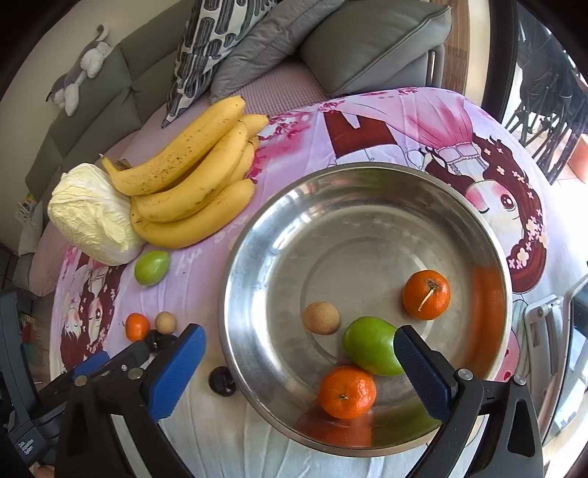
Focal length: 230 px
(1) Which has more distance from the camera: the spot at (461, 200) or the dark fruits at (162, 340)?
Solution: the dark fruits at (162, 340)
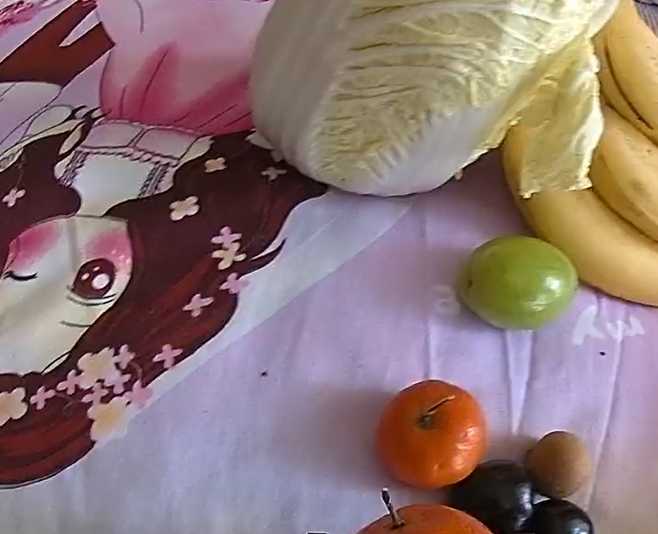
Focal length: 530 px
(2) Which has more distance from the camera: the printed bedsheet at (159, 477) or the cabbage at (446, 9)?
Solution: the printed bedsheet
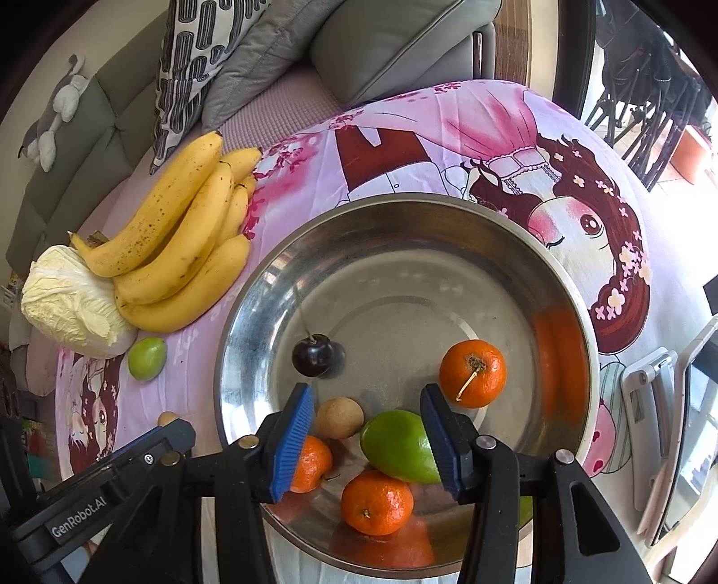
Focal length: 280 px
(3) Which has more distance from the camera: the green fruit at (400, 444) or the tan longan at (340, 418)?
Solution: the tan longan
